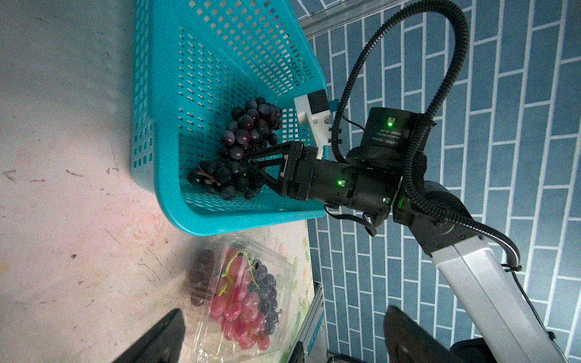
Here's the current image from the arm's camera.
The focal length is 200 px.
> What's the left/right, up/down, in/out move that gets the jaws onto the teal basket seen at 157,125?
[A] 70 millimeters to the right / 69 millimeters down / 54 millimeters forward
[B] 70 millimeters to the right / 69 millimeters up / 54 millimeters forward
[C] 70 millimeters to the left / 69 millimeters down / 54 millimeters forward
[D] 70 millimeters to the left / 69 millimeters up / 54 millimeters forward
D
